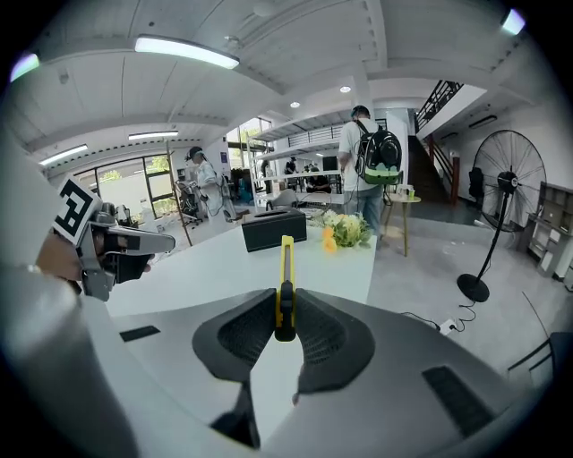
I want to know how far the table located at x=210, y=267 is from the camera. [centimetres] Digits only.
35.5
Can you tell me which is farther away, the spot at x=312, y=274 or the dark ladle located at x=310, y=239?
Dark ladle not found.
Give the depth of the spot at x=379, y=280 relative to the camera. [centimetres] Digits only.
120.9
